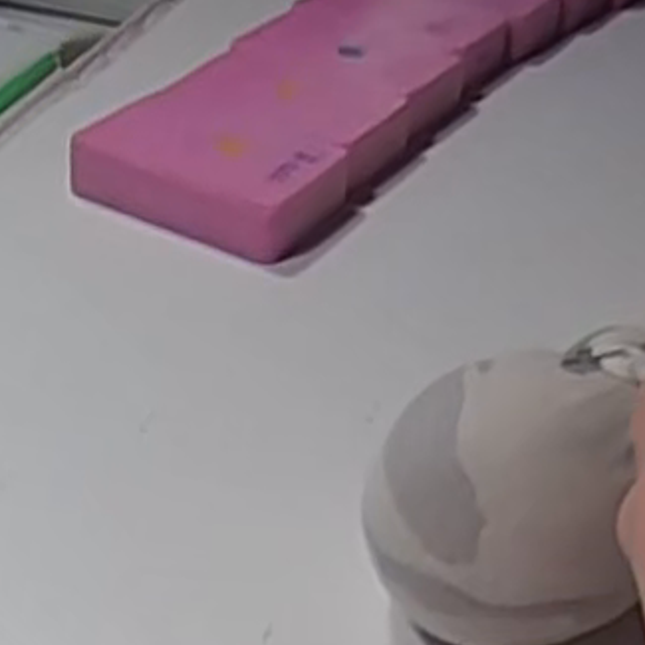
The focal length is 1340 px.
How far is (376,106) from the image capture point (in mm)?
420

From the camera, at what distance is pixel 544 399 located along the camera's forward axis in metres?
0.247

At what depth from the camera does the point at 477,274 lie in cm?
44.2

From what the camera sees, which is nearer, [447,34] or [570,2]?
[447,34]

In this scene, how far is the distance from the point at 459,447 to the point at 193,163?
165 millimetres

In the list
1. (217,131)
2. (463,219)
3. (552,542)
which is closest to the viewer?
(552,542)

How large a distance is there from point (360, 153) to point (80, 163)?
0.271ft

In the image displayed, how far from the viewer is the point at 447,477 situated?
0.238 m

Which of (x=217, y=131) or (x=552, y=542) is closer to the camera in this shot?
(x=552, y=542)

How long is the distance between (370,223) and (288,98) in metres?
0.048

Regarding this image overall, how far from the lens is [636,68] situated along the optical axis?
1.773 ft

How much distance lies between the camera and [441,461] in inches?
9.48

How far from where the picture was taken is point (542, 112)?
19.42 inches

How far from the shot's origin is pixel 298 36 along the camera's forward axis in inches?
17.88

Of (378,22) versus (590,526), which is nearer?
(590,526)

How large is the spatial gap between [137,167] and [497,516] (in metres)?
0.183

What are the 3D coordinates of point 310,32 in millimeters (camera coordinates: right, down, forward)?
(-4, -100, 459)

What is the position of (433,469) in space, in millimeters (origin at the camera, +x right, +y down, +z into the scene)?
(20, 26, 240)

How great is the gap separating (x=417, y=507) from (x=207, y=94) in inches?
7.92

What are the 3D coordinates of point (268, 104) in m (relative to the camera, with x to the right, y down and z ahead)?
(-0.016, -0.066, 0.405)

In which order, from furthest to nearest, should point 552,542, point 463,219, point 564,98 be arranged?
point 564,98
point 463,219
point 552,542

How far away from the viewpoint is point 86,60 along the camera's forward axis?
0.473m

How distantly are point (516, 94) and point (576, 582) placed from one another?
0.919 ft
